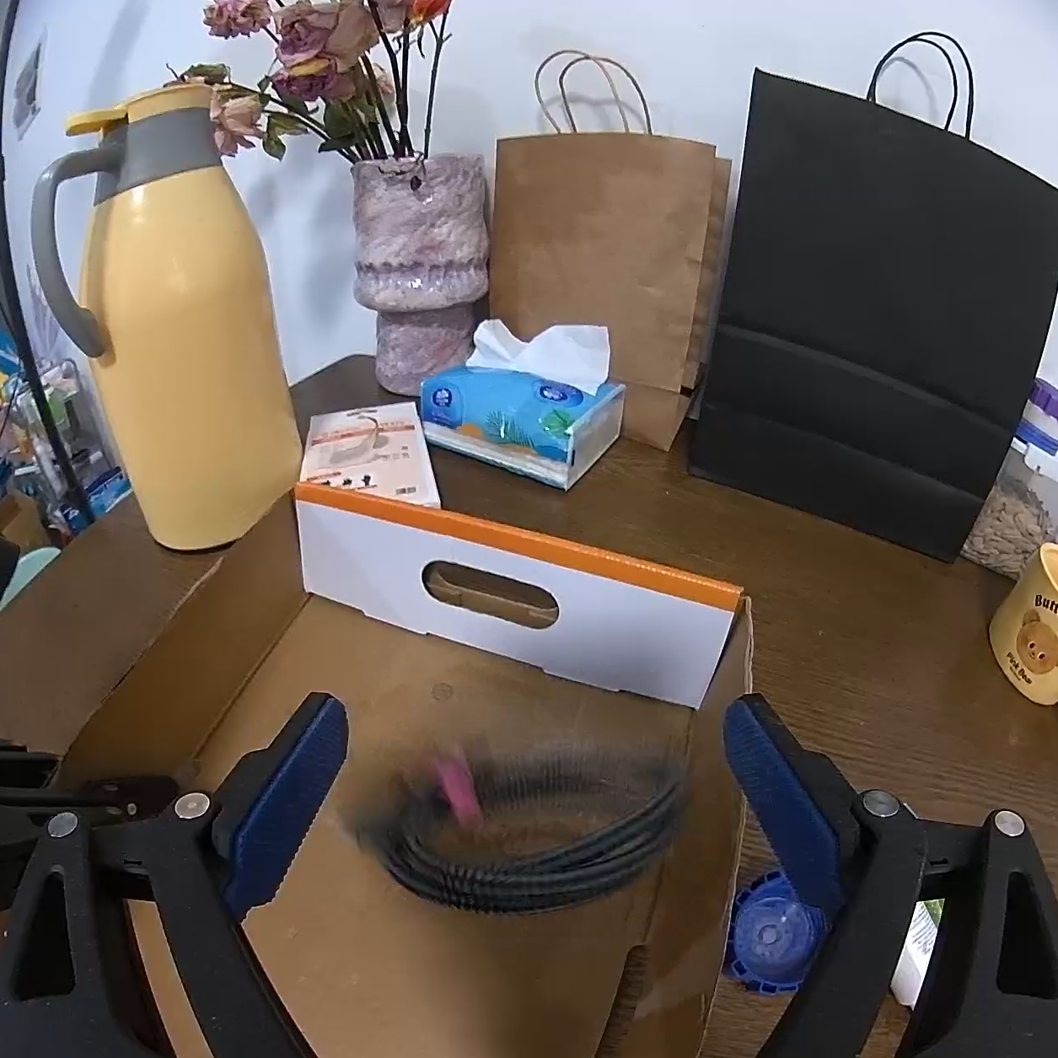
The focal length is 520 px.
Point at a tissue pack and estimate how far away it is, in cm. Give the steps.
Location: (545, 430)
Endpoints: (513, 471), (525, 372)
Size in the image = √((525 − 513)² + (471 − 372)²) = 100 px
True size ≈ 7.4 cm
Depth = focal length × true size / size in the image = 520 × 7.4 / 100 = 38.5 cm
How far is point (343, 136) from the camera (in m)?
0.325
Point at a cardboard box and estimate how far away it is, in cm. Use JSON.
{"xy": [395, 982], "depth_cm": 13.8}
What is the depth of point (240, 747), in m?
0.206
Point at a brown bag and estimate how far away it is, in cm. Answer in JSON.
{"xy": [606, 225], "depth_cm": 35.7}
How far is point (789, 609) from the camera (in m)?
0.292
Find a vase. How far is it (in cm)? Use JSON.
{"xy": [418, 210], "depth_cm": 36.0}
